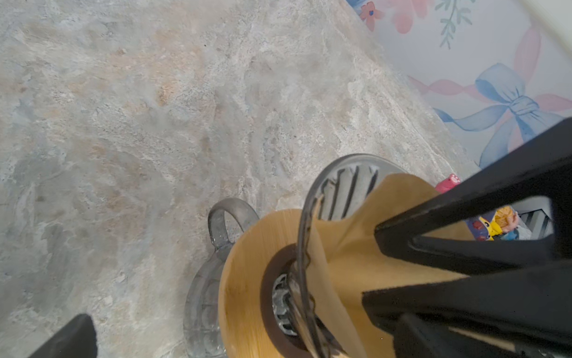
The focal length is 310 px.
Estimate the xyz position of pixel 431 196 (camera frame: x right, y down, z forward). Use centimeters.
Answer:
(6.8, 0.7, 16.0)

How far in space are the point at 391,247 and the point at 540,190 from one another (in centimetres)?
5.8

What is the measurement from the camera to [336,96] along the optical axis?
0.43 metres

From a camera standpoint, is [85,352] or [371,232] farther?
[371,232]

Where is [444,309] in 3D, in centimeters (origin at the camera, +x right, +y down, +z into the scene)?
(4.6, 3.5, 10.3)

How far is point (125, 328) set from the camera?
8.95 inches

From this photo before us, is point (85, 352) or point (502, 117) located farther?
point (502, 117)

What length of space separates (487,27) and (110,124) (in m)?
0.53

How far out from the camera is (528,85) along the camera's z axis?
1.603 ft

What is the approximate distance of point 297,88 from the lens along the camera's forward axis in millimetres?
399

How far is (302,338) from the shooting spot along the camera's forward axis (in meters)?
0.18

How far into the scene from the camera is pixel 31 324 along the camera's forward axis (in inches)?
7.89

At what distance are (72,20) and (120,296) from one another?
25.3 centimetres

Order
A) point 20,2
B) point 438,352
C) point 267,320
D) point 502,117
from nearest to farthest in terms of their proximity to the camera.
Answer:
point 438,352 < point 267,320 < point 20,2 < point 502,117

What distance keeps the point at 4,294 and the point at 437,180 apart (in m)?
0.49

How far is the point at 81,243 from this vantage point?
229mm

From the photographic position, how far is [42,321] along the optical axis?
20.4cm

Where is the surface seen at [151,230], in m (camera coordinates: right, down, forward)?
(-0.115, 0.041, 0.257)

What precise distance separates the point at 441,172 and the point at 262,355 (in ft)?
1.31

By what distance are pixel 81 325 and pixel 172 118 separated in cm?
24.3

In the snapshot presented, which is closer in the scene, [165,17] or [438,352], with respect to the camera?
[438,352]

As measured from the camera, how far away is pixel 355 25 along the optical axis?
1.678 ft

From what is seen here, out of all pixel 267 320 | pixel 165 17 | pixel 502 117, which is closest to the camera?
pixel 267 320
